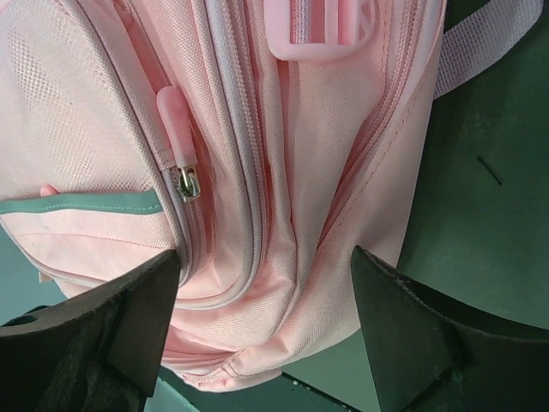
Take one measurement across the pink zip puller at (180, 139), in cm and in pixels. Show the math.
True size ≈ 4.2 cm
Opposite edges: (168, 87), (195, 198)
Size in the image = √((195 - 168)² + (198 - 87)²) = 114 px
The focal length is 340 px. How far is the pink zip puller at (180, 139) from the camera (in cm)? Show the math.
Distance from the camera = focal length · true size / size in the image = 340 · 4.2 / 114 = 12.5 cm
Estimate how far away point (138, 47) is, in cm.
11.9
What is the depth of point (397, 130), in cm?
12.9
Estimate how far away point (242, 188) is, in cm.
12.7
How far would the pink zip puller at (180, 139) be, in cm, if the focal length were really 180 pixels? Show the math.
Distance from the camera = focal length · true size / size in the image = 180 · 4.2 / 114 = 6.6 cm
